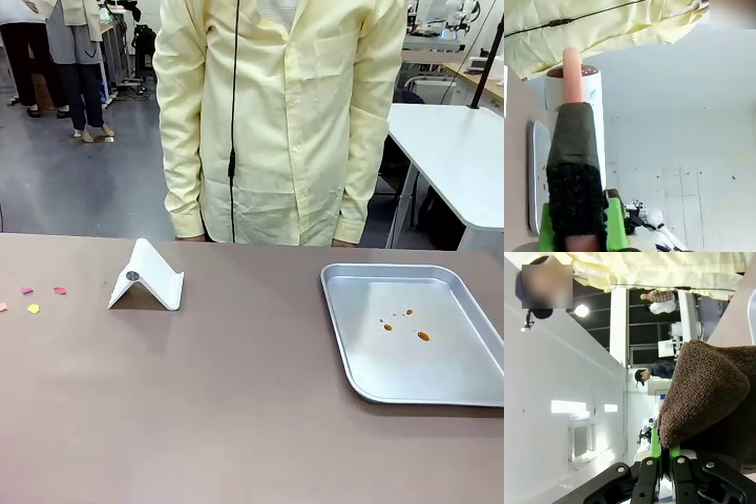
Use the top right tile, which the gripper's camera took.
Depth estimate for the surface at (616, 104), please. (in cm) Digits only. 415.2
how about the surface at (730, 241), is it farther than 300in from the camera Nope.
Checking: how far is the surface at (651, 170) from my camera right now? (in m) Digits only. 4.167
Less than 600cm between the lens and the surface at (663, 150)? Yep.
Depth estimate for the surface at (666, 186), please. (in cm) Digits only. 409.6
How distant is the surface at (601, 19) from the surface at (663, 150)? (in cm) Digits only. 339.4
